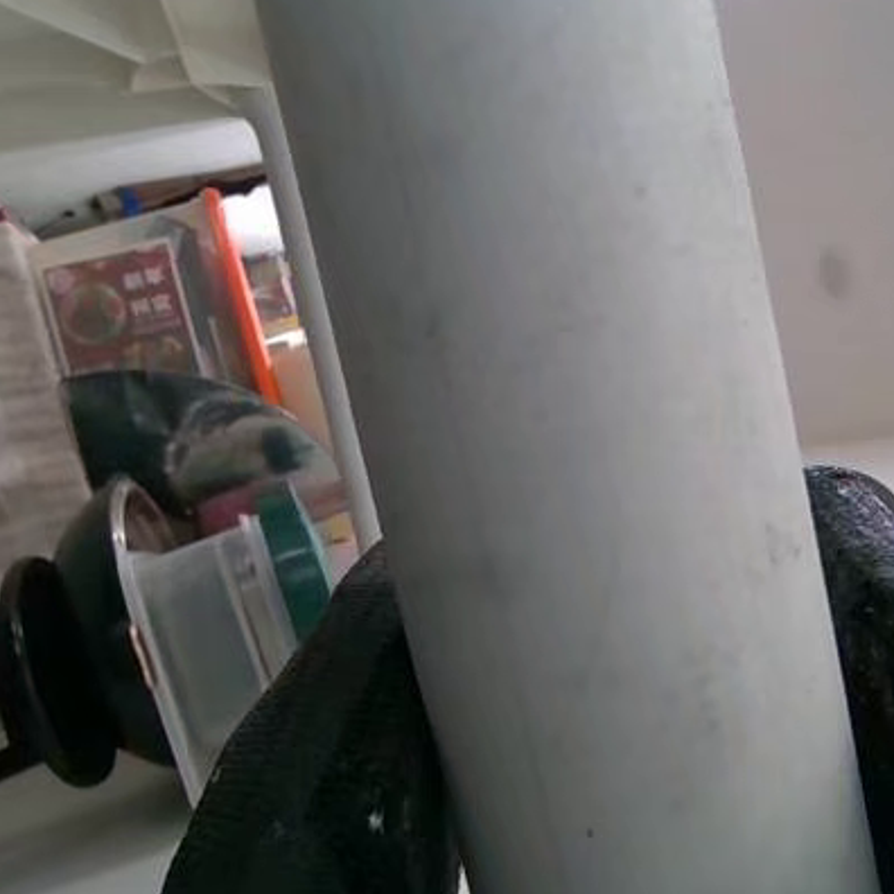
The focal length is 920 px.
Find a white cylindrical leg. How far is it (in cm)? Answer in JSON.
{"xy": [500, 68], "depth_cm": 5.4}
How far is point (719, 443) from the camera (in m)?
0.058
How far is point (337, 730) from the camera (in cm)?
6.1
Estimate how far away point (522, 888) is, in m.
0.062
